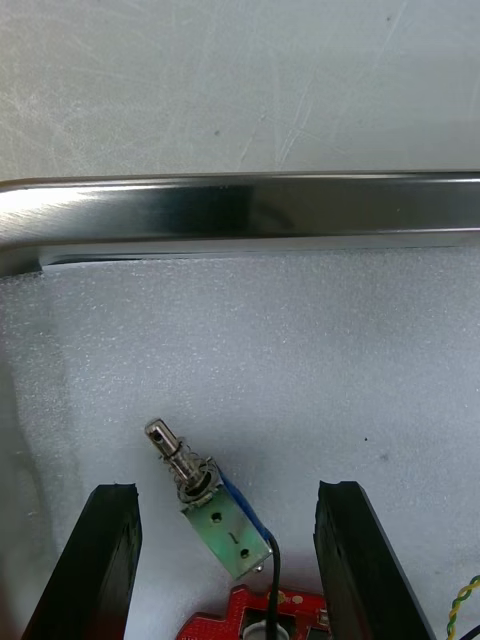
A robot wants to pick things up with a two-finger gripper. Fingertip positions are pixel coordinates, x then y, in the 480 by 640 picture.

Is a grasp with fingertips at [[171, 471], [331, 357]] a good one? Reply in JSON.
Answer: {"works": false, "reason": "slips"}

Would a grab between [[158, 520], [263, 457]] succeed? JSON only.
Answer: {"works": true}

